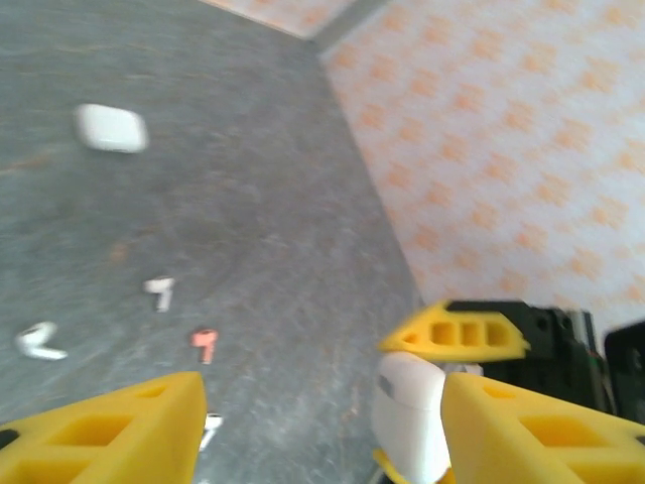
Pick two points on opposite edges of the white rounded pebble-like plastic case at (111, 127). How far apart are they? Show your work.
Actual span ≈ 4.3 cm
Edges: (109, 151), (114, 107)
Span in the image = √((114 - 109)² + (151 - 107)²) = 44 px
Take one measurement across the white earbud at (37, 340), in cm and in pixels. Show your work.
Actual span ≈ 2.6 cm
Edges: (32, 326), (45, 359)
Span in the image = √((45 - 32)² + (359 - 326)²) = 35 px
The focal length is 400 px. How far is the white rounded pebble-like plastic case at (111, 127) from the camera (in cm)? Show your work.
Depth = focal length · actual span / span in the image = 400 · 4.3 / 44 = 39.1 cm
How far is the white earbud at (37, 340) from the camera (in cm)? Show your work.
Depth = focal length · actual span / span in the image = 400 · 2.6 / 35 = 29.7 cm
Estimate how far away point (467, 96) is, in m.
0.733
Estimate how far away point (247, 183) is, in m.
0.523
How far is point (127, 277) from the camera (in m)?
0.357
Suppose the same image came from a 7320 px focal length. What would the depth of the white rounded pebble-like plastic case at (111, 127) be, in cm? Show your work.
Depth = focal length · actual span / span in the image = 7320 · 4.3 / 44 = 715.4 cm
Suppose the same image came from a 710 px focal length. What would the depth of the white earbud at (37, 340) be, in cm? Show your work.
Depth = focal length · actual span / span in the image = 710 · 2.6 / 35 = 52.7 cm
